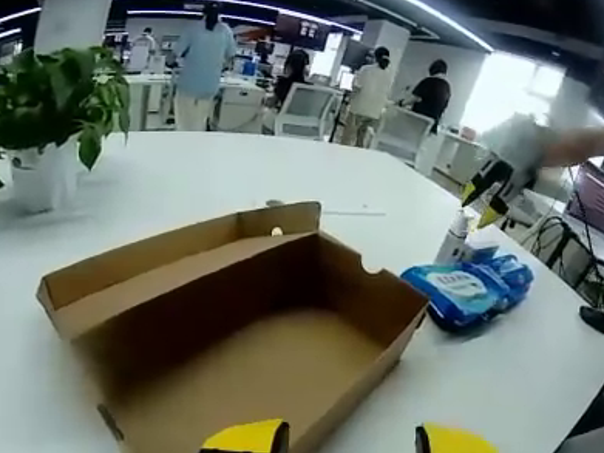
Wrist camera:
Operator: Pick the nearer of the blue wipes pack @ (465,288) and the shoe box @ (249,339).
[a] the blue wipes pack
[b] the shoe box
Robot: b
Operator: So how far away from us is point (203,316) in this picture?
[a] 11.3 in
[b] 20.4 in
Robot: a
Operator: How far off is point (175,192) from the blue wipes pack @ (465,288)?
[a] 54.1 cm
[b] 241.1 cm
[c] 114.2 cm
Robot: a
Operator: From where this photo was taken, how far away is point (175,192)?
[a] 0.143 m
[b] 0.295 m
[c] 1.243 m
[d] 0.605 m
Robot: d
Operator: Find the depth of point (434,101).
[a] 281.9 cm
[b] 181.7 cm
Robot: a
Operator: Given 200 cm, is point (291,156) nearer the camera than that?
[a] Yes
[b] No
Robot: a
